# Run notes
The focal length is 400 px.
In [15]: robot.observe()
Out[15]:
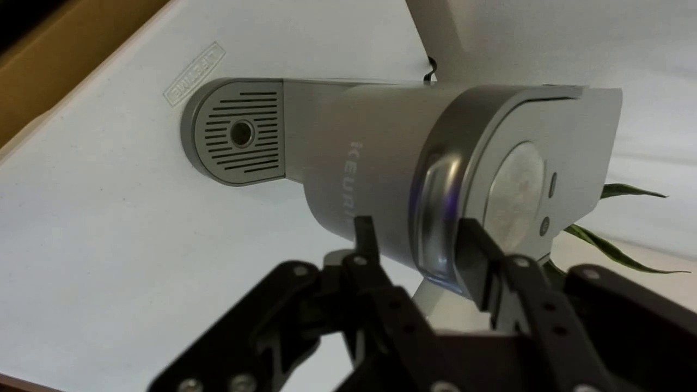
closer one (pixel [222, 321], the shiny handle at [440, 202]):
pixel [222, 321]
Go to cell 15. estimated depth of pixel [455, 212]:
179 mm
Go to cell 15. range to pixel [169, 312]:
436 mm
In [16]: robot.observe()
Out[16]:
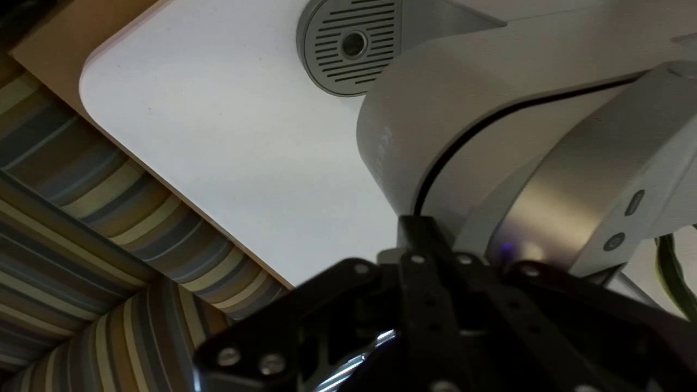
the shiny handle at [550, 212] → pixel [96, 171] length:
519 mm
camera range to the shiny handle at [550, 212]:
142 mm
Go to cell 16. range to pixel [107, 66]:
382 mm
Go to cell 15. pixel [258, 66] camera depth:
441 mm
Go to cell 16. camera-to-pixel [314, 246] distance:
603 mm
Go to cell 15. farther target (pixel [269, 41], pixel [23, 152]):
pixel [269, 41]
